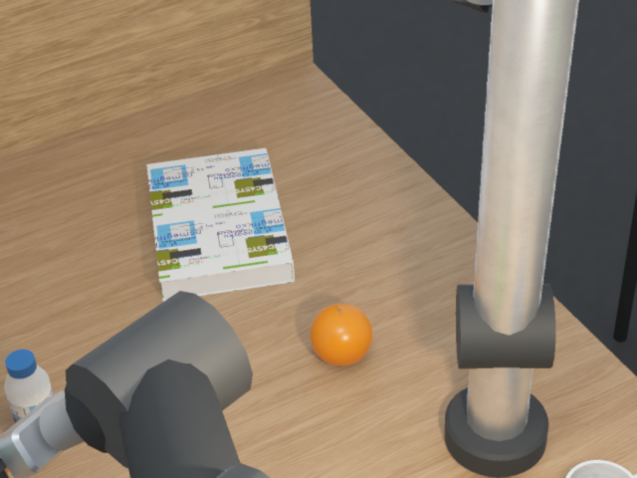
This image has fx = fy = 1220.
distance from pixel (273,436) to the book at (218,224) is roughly 0.3m
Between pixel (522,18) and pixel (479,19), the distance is 2.7m.
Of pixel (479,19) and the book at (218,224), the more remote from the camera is pixel (479,19).
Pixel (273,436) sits 1.3m from the camera.
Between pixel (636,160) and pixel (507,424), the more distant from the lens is pixel (636,160).
